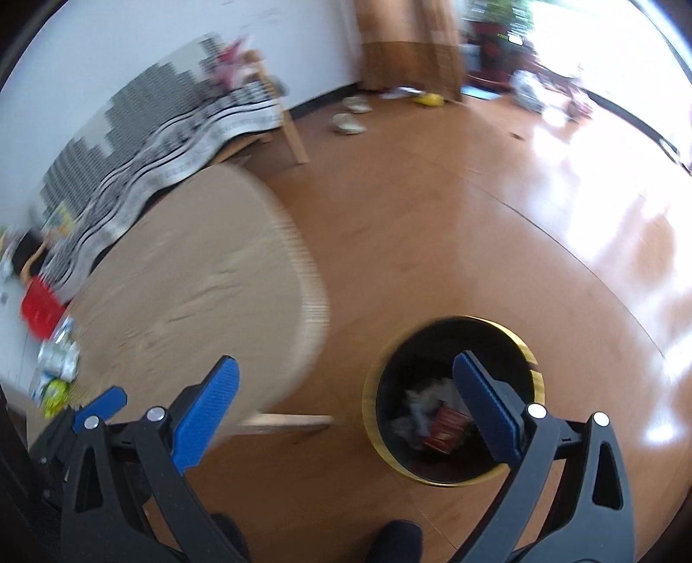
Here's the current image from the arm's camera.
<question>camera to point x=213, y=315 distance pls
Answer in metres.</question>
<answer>0.231 metres</answer>
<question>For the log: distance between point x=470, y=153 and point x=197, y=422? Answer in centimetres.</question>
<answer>123.2 centimetres</answer>
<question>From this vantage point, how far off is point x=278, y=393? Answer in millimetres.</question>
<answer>185 millimetres</answer>
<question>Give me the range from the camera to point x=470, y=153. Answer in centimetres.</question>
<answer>96.2 centimetres</answer>
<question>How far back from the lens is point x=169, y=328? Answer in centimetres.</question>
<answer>24.0 centimetres</answer>
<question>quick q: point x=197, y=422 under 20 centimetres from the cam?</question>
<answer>yes</answer>
